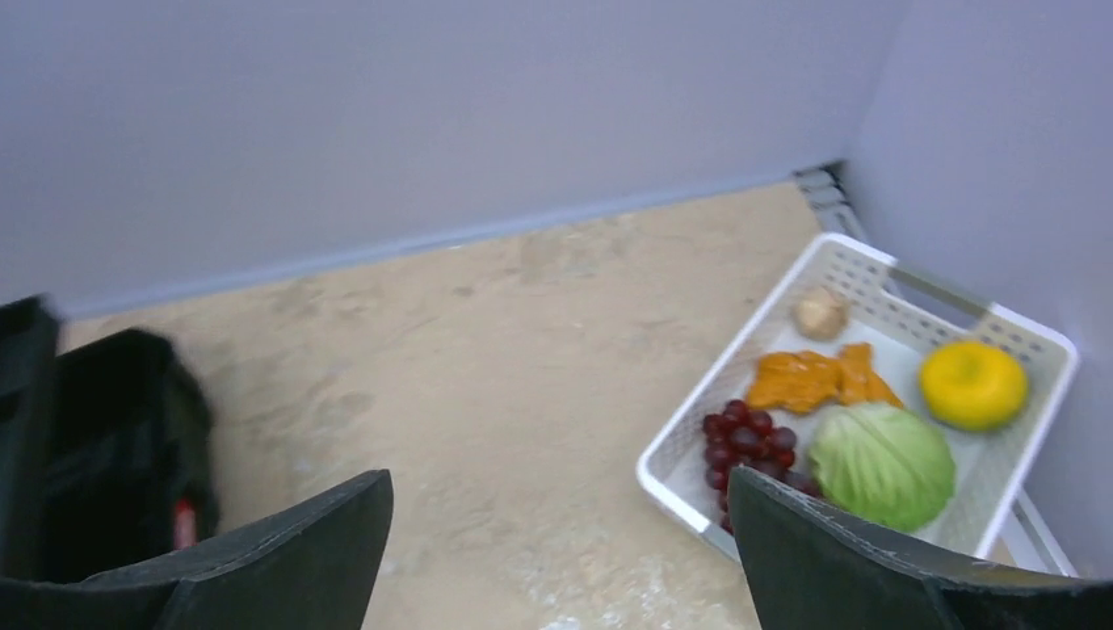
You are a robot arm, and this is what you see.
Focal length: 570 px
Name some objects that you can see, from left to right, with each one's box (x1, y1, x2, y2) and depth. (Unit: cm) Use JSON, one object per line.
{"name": "black plastic container", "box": [0, 297, 59, 579], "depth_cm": 41.0}
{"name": "black plastic container", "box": [41, 329, 219, 583], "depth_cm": 51.1}
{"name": "white plastic basket", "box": [637, 234, 1078, 560], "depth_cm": 42.7}
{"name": "red grape bunch", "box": [702, 399, 822, 533], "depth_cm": 43.7}
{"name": "green cabbage", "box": [807, 403, 956, 532], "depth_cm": 39.3}
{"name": "yellow apple", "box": [919, 340, 1029, 432], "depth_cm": 44.2}

